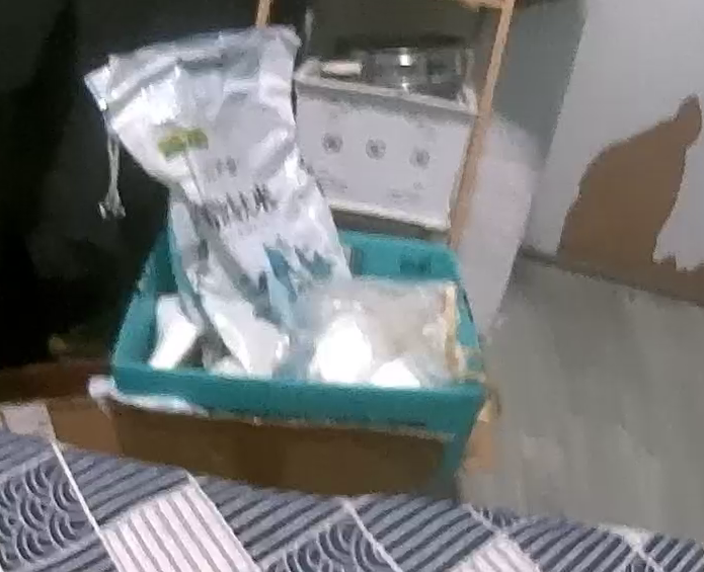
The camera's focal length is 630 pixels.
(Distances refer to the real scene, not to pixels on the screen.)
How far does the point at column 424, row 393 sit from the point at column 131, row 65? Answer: 40.9 cm
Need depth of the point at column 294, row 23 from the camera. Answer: 89.9 cm
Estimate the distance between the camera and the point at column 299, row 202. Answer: 70.3 cm
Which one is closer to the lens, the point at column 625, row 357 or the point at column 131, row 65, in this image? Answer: the point at column 131, row 65
